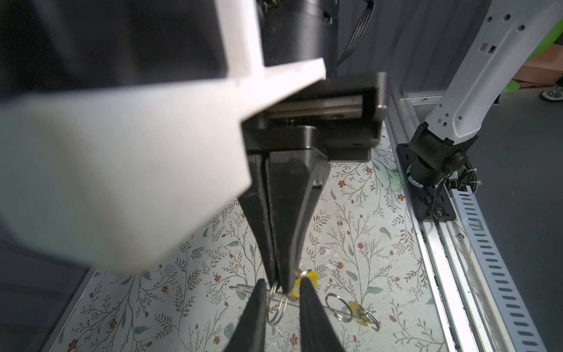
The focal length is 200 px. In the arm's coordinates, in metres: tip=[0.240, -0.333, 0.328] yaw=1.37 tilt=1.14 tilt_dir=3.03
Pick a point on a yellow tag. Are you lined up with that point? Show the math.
Yellow tag: at (354, 306)
Spot straight below the gripper: (280, 290)
Error right in the picture ~ 0.072 m
Error up in the picture ~ 0.027 m (measured in the arm's xy plane; from this camera angle, the point appears below the landing spot)
Picture right, in the arm's axes = (cos(yaw), sin(yaw)) = (cos(1.37), sin(1.37)) = (0.199, 0.980)
Picture up, in the arm's axes = (-sin(yaw), cos(yaw)) = (-0.980, 0.199)
Move = error right * picture right + error up * picture up = 0.072 * (0.199, 0.980) + 0.027 * (-0.980, 0.199) = (-0.012, 0.076) m
New position = tip + move = (0.240, -0.333) + (-0.012, 0.076) = (0.228, -0.257) m
Length of the move = sqrt((-0.012)**2 + 0.076**2) = 0.077 m
Lined up (within 0.02 m)? 0.077 >= 0.02, so no
